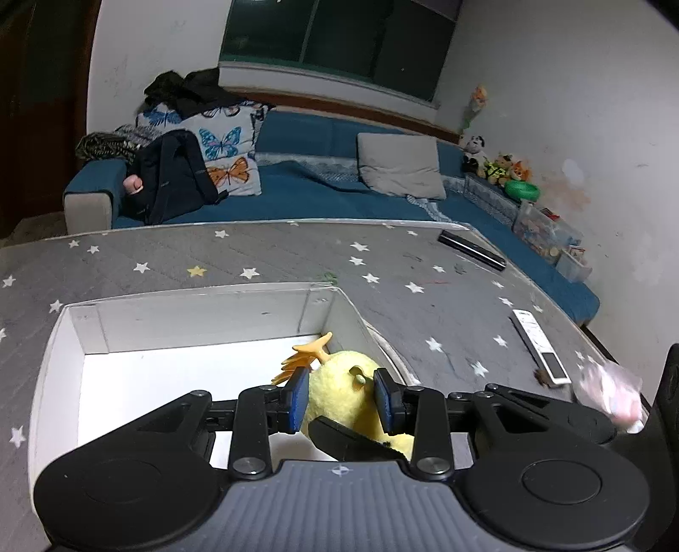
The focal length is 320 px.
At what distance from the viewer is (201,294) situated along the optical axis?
0.271 m

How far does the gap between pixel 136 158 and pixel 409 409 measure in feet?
4.146

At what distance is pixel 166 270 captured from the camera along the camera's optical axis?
1.275 ft

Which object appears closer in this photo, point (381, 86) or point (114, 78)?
point (114, 78)

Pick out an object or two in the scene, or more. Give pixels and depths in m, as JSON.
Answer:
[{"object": "white cardboard box", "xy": [204, 316], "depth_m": 0.286}, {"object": "star-print tablecloth", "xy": [297, 255], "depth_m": 0.489}, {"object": "yellow plush chick", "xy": [344, 395], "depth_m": 0.152}, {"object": "white remote", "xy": [539, 346], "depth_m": 0.426}]

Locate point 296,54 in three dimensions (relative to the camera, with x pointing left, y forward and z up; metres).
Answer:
(0.361, 1.953, 1.969)

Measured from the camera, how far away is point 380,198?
1.758m

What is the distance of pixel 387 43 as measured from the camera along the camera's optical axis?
6.871 feet

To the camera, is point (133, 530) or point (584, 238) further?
point (584, 238)

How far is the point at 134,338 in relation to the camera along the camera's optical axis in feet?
0.862

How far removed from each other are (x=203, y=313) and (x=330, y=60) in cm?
270.4

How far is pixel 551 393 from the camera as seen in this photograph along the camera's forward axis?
1.218 feet

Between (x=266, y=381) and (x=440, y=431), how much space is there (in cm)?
24.7

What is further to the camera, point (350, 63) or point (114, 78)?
point (350, 63)

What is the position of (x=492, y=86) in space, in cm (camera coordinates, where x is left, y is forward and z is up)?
(-125.7, 196.0, 177.2)

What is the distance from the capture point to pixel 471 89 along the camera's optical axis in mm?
2152

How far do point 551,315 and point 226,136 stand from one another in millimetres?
1489

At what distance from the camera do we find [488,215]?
6.602 feet
